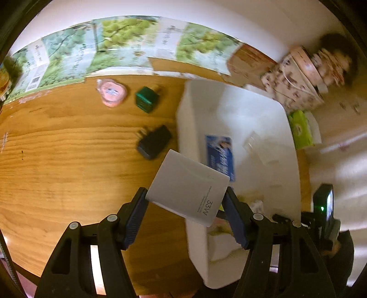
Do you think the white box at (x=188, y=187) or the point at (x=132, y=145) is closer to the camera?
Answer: the white box at (x=188, y=187)
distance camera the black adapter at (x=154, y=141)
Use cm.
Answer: ~21.3 cm
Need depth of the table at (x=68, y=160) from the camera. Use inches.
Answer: ~7.1 in
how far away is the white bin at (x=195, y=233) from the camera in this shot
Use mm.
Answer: ~171 mm
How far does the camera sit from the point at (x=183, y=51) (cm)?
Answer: ~30.4 cm
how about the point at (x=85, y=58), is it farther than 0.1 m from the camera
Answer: yes
